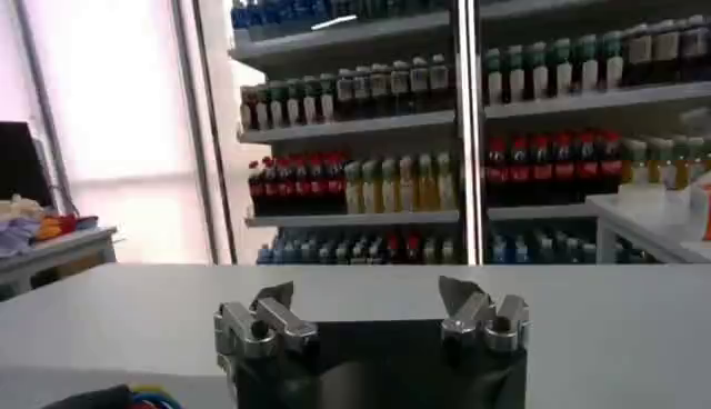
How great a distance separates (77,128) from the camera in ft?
8.30

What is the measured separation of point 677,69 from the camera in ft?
3.82

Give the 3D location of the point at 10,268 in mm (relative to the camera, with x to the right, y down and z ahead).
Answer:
(-986, 159, 1029)

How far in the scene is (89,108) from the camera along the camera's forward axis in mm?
2469

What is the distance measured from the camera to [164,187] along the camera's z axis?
242.1cm

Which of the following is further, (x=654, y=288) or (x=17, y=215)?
(x=17, y=215)

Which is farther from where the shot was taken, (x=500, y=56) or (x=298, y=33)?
(x=298, y=33)

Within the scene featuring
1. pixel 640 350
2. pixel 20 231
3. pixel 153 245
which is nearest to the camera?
pixel 640 350

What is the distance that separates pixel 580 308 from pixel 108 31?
9.559ft

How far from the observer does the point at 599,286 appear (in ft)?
1.67

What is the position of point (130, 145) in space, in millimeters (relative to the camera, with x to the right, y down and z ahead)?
(-1531, -445, 2436)

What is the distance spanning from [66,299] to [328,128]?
98.7 centimetres

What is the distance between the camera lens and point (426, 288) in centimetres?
56.2

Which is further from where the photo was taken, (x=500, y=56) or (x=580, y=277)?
(x=500, y=56)

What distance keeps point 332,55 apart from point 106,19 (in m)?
1.75

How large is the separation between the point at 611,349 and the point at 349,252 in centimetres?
118.2

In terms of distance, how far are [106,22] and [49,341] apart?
253.5 centimetres

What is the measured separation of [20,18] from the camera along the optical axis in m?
2.41

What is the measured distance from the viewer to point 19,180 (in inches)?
52.88

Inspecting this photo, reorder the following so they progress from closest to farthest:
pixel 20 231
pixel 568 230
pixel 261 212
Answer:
pixel 20 231 → pixel 568 230 → pixel 261 212

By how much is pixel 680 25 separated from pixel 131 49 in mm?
2723

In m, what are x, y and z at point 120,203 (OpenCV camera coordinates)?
(-1.674, -0.055, 2.552)

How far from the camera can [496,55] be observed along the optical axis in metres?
1.27
